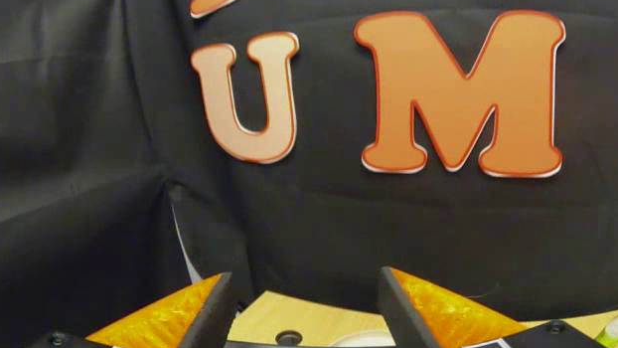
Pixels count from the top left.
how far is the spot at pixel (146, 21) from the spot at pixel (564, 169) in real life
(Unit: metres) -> The distance is about 1.120 m.
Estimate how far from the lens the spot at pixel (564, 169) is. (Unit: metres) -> About 0.414 m.
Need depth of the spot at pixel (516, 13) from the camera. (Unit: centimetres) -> It's roughly 36.4 cm from the lens.
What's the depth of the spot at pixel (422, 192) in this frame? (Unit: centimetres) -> 55.7 cm, roughly.
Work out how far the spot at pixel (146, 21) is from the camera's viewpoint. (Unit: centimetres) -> It's about 76.1 cm away.
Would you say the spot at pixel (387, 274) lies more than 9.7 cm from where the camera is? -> yes
